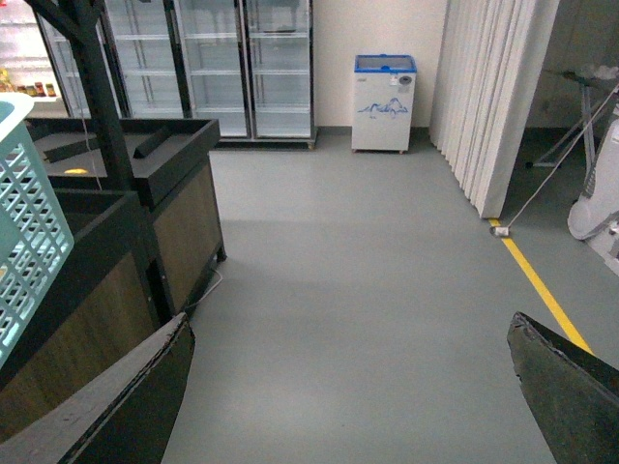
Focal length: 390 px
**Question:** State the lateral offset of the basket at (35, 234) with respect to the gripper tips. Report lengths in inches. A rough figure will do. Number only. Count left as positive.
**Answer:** 11

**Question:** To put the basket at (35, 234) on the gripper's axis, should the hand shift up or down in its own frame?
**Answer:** down

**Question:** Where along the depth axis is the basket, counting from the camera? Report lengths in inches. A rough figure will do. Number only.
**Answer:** 15

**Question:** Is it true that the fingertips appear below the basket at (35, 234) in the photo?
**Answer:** yes

